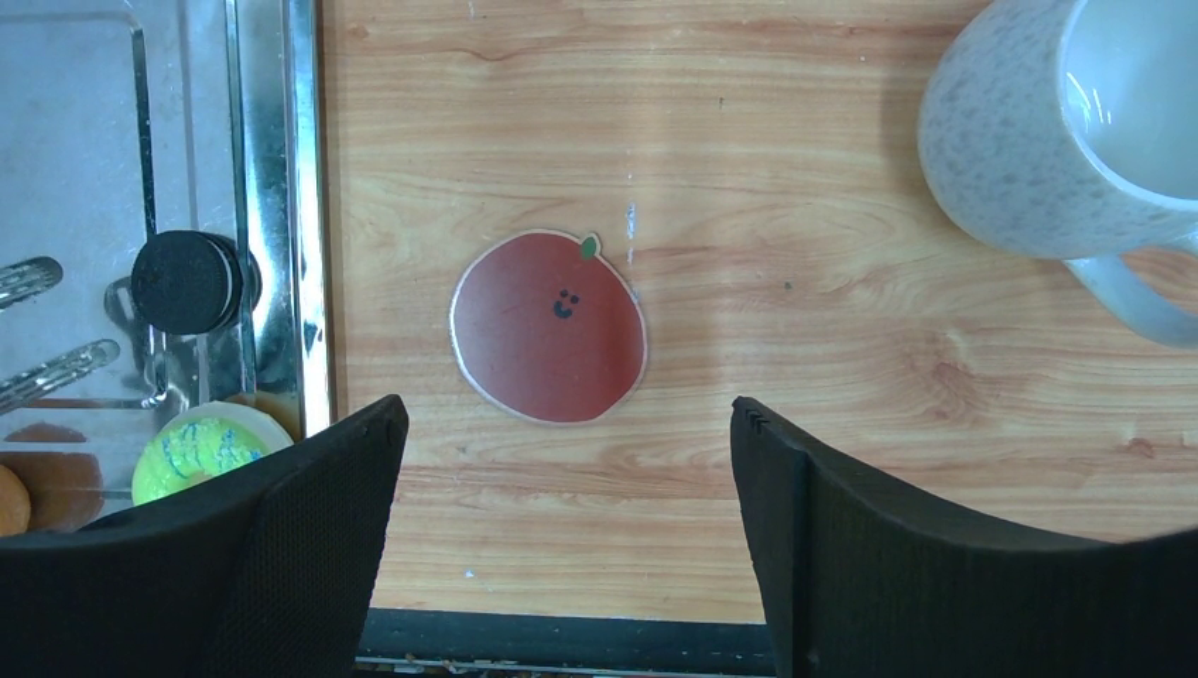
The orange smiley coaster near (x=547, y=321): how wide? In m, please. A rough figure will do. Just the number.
0.08
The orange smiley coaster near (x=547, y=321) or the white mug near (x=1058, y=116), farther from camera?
orange smiley coaster
